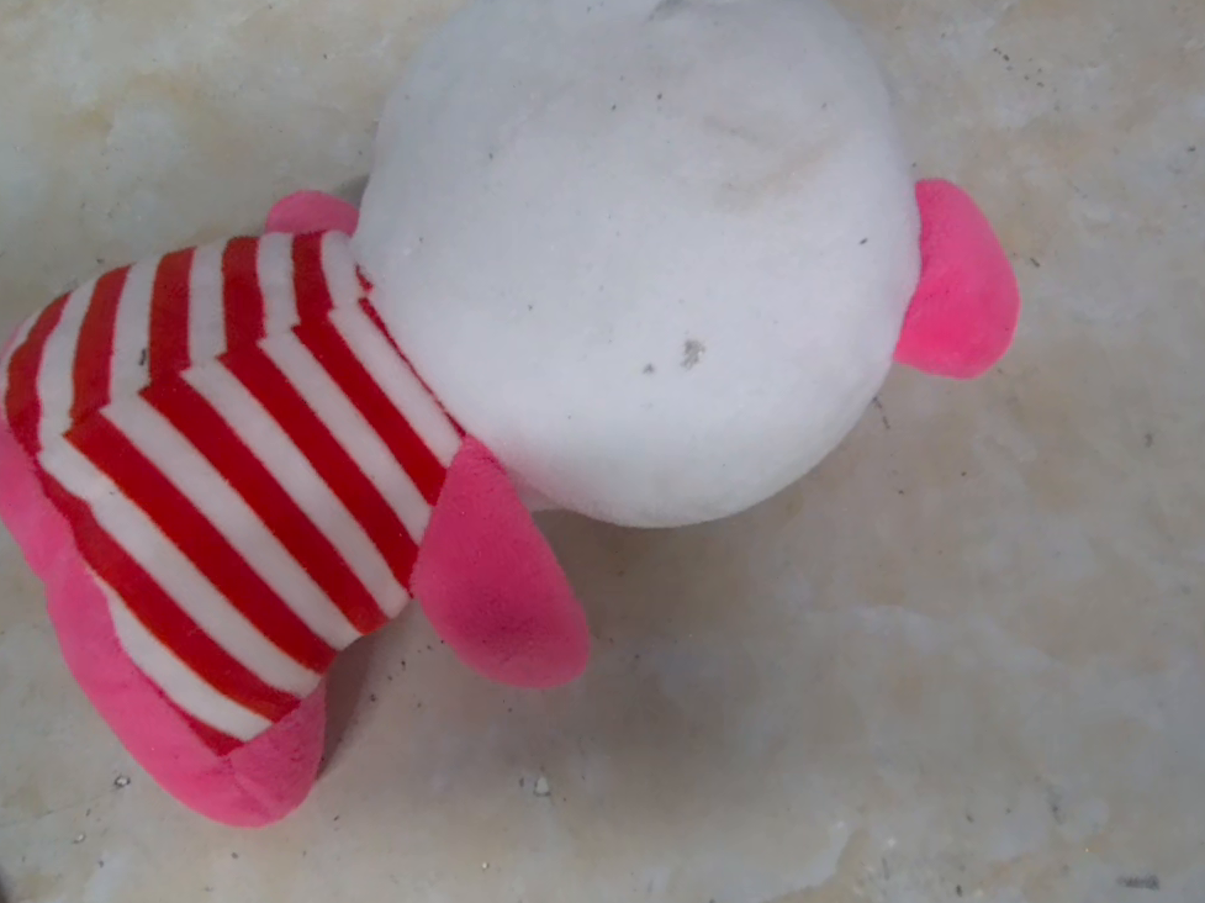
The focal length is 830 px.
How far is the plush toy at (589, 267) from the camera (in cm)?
14.0
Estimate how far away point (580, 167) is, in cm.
13.6
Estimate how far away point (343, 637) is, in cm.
16.0
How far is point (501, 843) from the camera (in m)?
0.185
